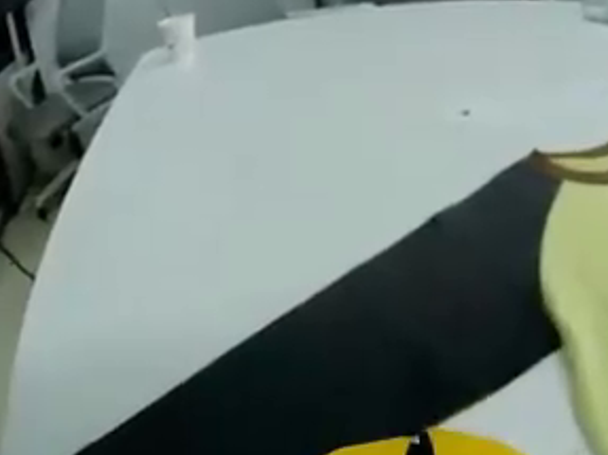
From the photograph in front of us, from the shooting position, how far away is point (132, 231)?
1.335 feet

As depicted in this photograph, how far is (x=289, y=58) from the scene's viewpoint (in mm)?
711

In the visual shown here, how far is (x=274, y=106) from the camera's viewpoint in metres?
0.562

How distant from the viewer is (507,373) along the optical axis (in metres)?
0.232

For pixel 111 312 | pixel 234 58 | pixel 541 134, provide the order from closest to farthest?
1. pixel 111 312
2. pixel 541 134
3. pixel 234 58

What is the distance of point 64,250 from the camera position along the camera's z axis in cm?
40.6

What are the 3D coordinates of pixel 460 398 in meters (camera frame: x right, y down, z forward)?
(0.083, 0.097, 0.228)

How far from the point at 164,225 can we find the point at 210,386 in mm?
183

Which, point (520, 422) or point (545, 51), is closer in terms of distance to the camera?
point (520, 422)

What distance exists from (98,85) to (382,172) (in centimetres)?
185.1

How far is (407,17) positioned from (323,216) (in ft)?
2.160

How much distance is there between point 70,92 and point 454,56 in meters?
1.746

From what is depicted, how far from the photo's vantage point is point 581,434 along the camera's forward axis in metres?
0.191

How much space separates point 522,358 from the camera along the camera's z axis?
9.31 inches

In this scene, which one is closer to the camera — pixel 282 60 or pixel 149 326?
pixel 149 326

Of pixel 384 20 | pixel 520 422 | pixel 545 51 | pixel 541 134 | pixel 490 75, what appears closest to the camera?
pixel 520 422

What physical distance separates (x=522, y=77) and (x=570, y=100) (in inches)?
3.53

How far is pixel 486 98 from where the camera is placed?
50.7 centimetres

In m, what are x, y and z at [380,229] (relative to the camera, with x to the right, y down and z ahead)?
(0.060, 0.002, 0.352)

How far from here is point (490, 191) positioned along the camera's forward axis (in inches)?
14.18

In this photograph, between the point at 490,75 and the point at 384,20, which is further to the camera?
the point at 384,20

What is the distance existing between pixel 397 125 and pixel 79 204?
1.209ft

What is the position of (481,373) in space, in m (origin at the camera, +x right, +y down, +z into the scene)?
(0.099, 0.086, 0.236)
